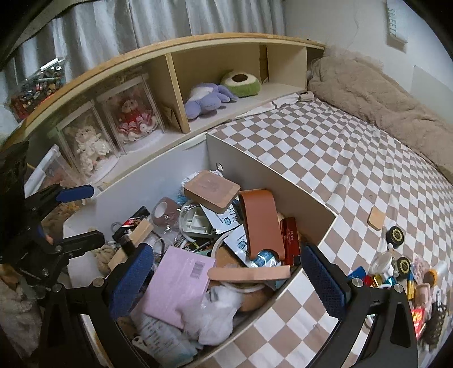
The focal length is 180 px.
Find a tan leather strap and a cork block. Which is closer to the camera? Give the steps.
Tan leather strap: pixel (260, 224), depth ≈ 22.5 cm
Cork block: pixel (212, 191), depth ≈ 26.7 cm
Depths: 22.5 < 26.7
Answer: tan leather strap
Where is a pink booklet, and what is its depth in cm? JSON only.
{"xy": [181, 283], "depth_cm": 17.5}
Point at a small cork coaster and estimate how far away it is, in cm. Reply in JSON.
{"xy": [376, 219], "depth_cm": 27.9}
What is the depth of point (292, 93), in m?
0.67
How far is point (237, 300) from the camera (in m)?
0.17
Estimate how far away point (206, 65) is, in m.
0.60
